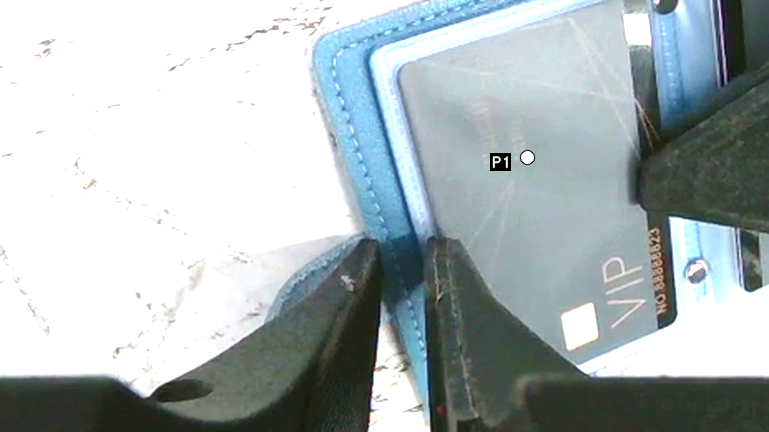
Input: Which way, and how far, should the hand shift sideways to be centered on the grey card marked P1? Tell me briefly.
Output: Looks like 27 mm to the right.
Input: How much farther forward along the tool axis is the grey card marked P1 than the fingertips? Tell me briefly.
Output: Estimated 19 mm.
